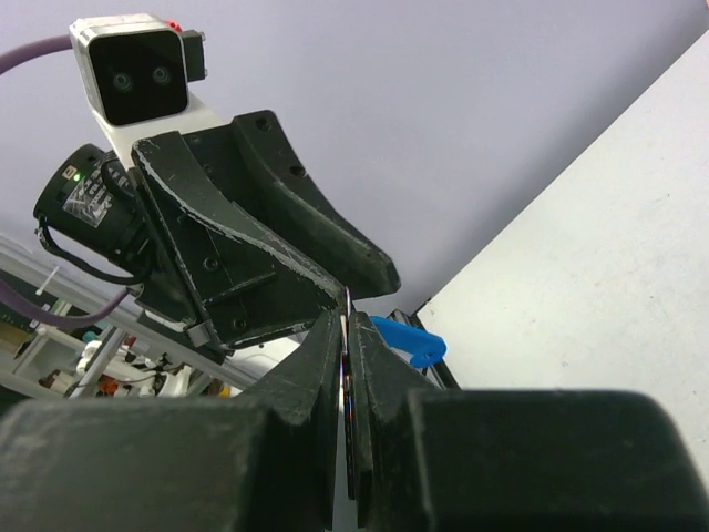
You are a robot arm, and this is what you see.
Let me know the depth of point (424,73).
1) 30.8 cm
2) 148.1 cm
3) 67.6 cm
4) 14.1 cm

3

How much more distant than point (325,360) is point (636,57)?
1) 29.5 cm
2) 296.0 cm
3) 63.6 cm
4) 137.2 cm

3

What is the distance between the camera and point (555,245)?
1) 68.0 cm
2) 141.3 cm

1

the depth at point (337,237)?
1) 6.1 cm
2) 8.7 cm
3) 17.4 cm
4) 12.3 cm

3

